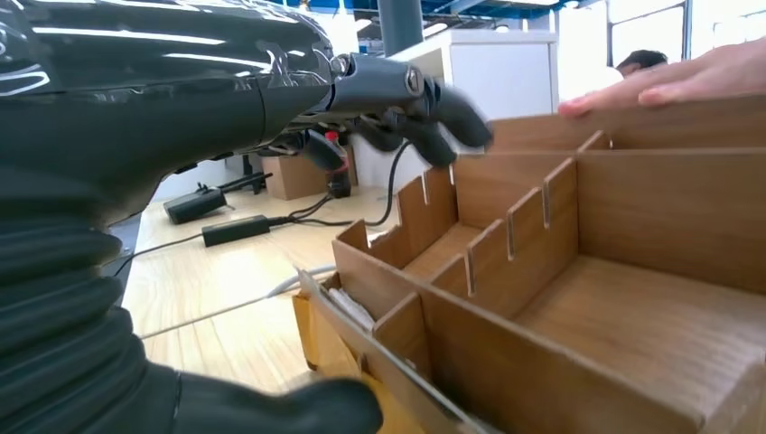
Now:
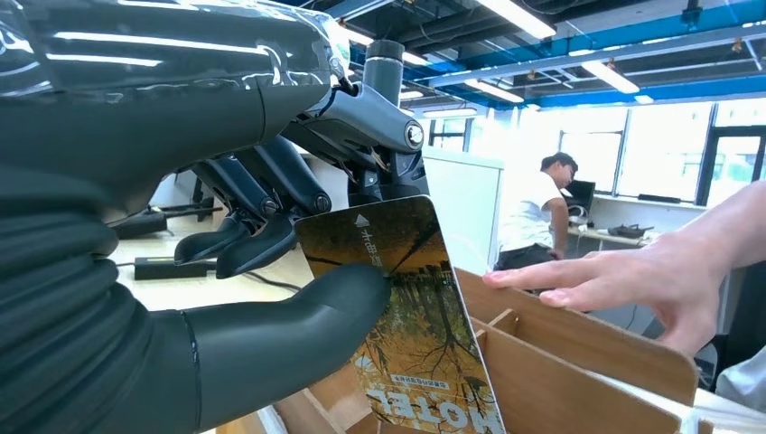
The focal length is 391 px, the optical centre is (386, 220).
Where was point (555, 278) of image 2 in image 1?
[653, 83]
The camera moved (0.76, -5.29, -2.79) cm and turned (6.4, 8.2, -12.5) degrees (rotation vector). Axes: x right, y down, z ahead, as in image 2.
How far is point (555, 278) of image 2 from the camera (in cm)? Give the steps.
In image 1: (653, 83)
Lens distortion: small
Corrected for the turn = (653, 83) rotated by (-6.4, -8.2, 12.5) degrees = (589, 187)
Disparity in y = 187 - 278 = -91 px
Pixels from centre = 187 - 220 = -33 px
Depth = (focal length * move down - pixels from centre * move ahead) / disparity = (391 * (-5.29) - (-33) * (-2.79)) / (-91) = (-2068.39 - 92.07) / (-91) = -2160.46 / (-91) = 23.7 cm
